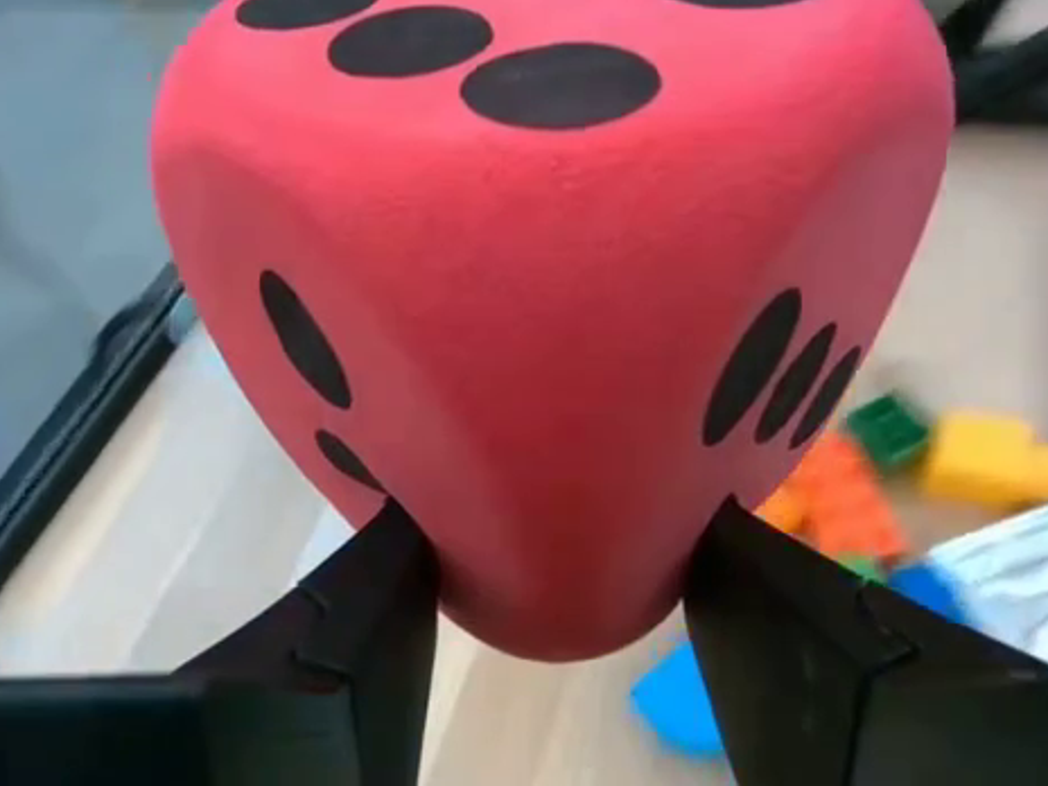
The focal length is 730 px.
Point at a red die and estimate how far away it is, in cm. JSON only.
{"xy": [545, 190], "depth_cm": 5.4}
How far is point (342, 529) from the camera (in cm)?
41.4
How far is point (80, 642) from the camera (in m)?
0.41
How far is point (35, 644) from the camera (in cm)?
41.6
